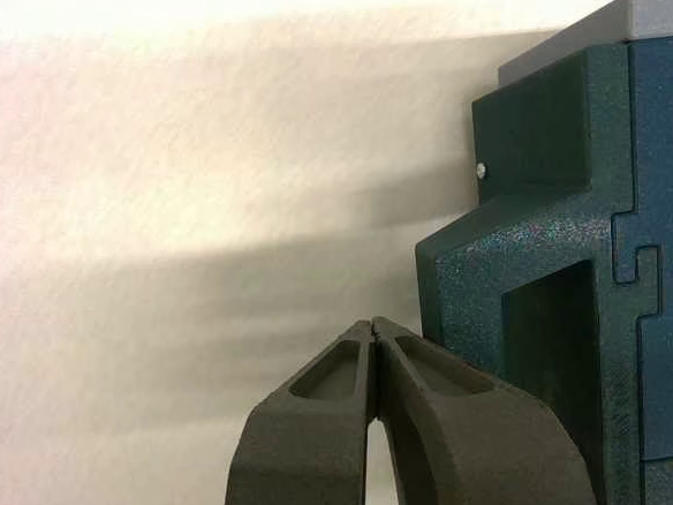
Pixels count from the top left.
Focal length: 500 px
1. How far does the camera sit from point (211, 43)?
The depth is 7.1 in.
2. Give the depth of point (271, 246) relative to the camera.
Looks like 7.5 in.
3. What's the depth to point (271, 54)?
About 7.1 in.
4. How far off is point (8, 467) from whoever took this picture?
The depth is 7.7 in.
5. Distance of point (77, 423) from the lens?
Point (77, 423) sits about 7.7 in away.
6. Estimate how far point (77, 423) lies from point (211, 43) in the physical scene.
approx 6.1 in
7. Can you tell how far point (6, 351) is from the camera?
The depth is 7.4 in.
